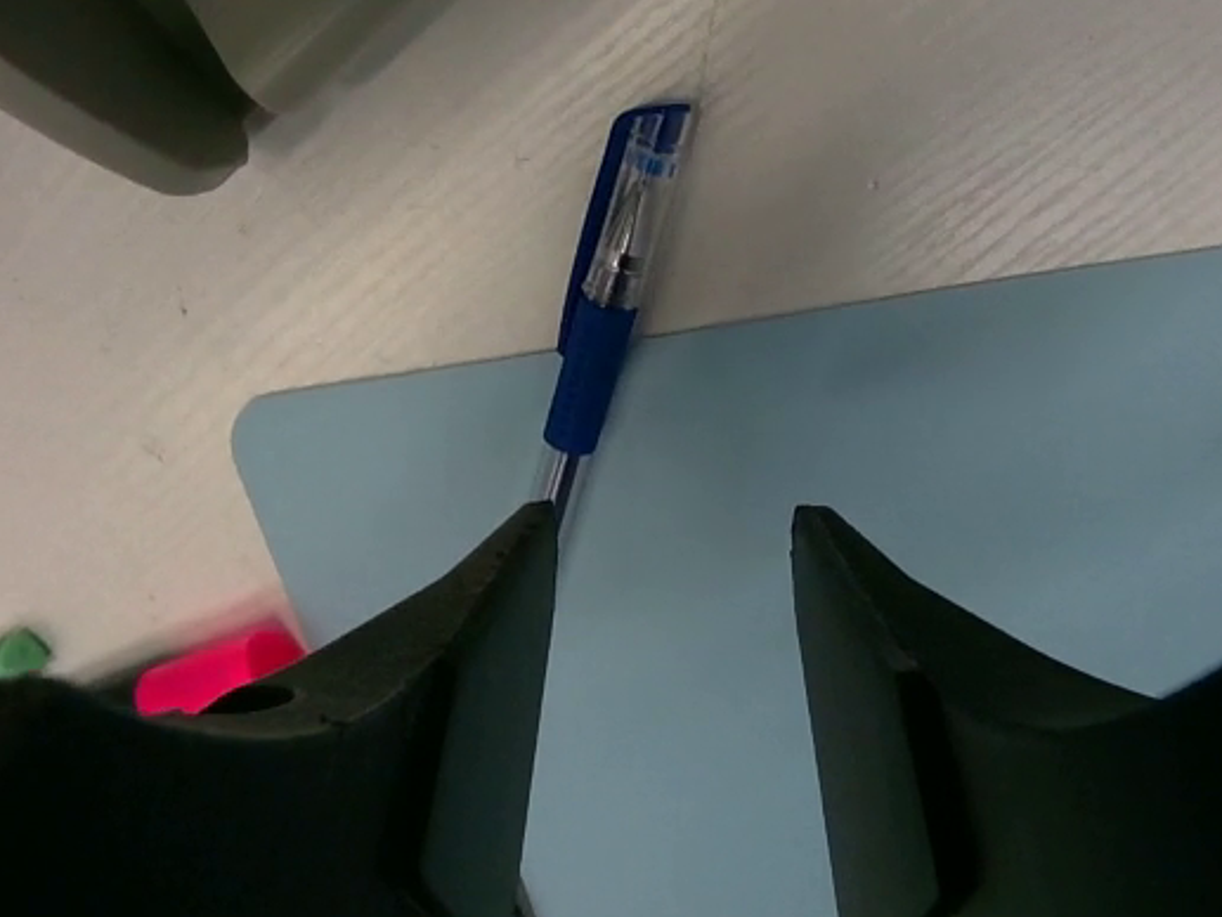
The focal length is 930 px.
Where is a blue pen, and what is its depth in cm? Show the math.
Location: (648, 138)
Edges: (566, 297), (636, 316)
Size in pixels = √((636 − 566)² + (316 − 297)²) = 73 px
Physical size ≈ 1.3 cm
Distance from the camera = focal length × physical size ÷ size in pixels = 930 × 1.3 ÷ 73 = 16.6 cm
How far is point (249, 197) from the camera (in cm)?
17.1
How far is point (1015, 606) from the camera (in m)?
0.19
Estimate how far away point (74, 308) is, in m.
0.18
